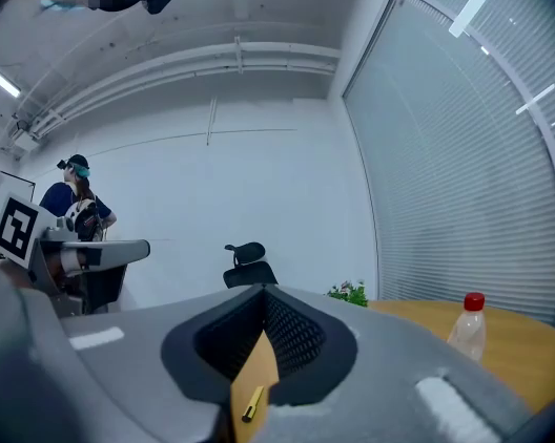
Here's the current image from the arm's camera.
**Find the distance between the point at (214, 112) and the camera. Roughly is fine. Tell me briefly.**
Roughly 1343mm.

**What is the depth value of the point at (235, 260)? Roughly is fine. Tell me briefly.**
Somewhere near 1058mm.

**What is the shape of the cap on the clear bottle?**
Round, like a short cylinder

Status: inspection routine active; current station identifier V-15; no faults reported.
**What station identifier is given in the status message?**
The station identifier given is V-15.

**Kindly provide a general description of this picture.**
The picture shows a wide-angle view past a grey gripper into a white-walled room, with a person wearing a dark cap on the left, a black chair in the middle, and a green plant and a red-capped bottle on the right near a window with blinds.

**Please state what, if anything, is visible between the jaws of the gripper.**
A small yellow and black object

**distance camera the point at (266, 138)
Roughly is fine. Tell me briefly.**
Close to 1356mm.

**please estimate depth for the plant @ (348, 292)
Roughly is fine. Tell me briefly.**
Looks like 471mm.

